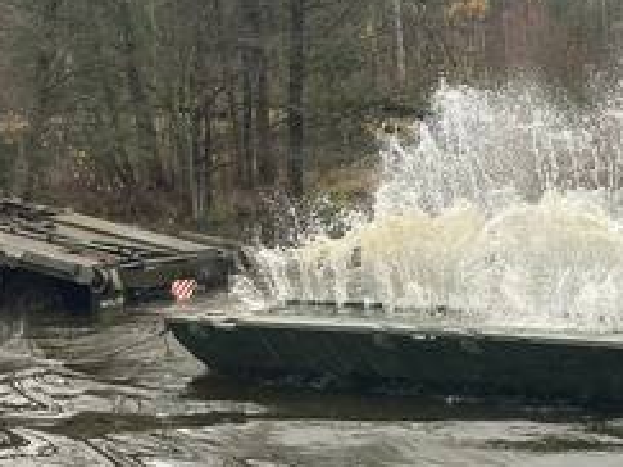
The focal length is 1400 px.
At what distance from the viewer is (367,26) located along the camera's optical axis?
24891 mm

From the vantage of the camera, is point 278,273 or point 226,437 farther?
point 278,273

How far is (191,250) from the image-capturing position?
14.1 metres

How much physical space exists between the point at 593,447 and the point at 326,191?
1570 cm

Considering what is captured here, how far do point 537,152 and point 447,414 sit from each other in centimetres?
1857

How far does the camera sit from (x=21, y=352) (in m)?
12.3

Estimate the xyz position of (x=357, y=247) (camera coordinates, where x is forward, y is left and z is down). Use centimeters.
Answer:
(1132, -38, 11)

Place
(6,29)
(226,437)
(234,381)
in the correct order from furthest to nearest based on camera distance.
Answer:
(6,29), (234,381), (226,437)

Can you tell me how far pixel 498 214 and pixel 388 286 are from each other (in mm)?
1037

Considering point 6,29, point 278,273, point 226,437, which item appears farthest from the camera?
point 6,29

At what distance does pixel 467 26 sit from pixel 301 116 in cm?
2546

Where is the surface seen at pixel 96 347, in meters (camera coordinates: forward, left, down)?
(12.34, 1.80, 0.96)

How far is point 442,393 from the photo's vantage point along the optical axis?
9.69 metres

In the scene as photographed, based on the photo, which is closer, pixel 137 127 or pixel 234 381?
pixel 234 381

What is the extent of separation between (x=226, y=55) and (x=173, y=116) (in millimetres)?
1377

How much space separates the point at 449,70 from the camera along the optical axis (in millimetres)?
30071

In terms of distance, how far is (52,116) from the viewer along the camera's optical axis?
75.5ft

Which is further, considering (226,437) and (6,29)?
(6,29)

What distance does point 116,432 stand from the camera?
9.20m

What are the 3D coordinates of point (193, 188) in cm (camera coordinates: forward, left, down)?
(2362, 191, -75)

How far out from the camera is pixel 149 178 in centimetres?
2398

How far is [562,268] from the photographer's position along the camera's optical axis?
1041 cm

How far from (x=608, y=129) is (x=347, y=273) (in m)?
20.4
